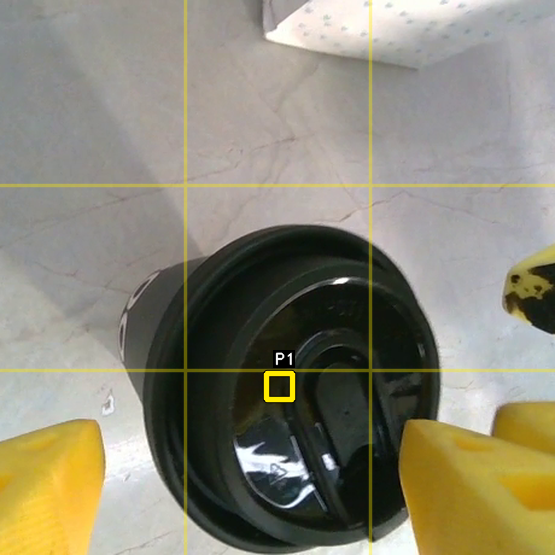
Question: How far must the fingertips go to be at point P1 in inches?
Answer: 0.8 inches away.

